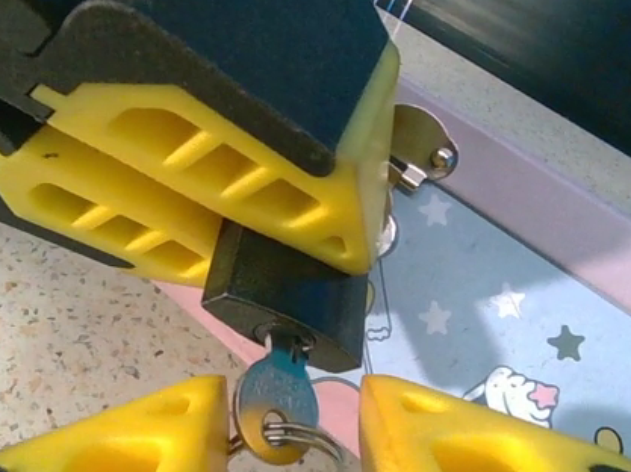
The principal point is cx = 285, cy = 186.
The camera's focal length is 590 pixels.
**Could you work out the 3D offset from the gripper's fingertips to the small dark blocky padlock? Three numbers please, in centimetres, along the camera axes: x right, y down, z forward.**
(-0.1, -1.7, 0.6)

**Give the vector from the gripper fingertips to the small silvery key in centimetres, in the camera frame with x right, y down, z forward.**
(-0.3, -0.2, 0.3)

**Position of the silvery hasp w.r.t. the fingertips, camera axes x right, y down, z forward, in centimetres.**
(2.8, -4.1, 3.9)

